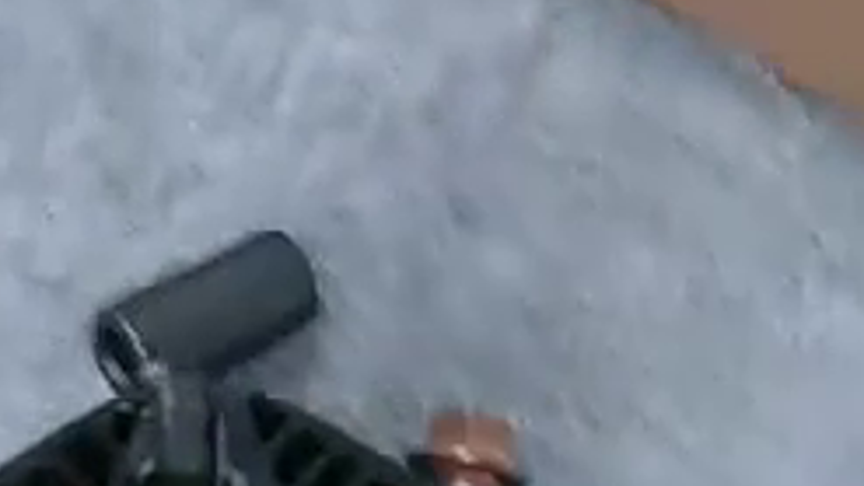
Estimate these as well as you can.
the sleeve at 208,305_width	0.7 inches
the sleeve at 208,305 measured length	1.5 inches
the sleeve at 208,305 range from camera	9.8 inches
